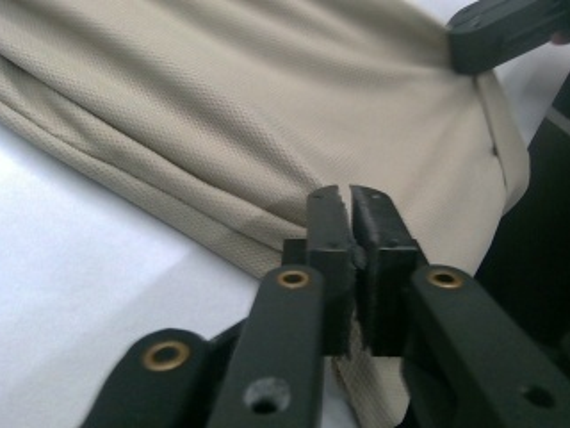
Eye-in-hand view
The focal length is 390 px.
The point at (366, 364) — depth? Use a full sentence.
The distance between the lens and the point at (366, 364) is 9.1 cm.
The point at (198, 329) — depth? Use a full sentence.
The distance between the lens and the point at (198, 329) is 10.3 cm.
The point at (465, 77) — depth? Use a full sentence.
The distance between the lens and the point at (465, 77) is 18.3 cm.
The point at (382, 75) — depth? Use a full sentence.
The distance between the lens and the point at (382, 75) is 16.5 cm.
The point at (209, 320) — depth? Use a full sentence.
The distance between the lens and the point at (209, 320) is 10.5 cm.
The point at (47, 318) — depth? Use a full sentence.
The distance between the lens and the point at (47, 318) is 9.6 cm.
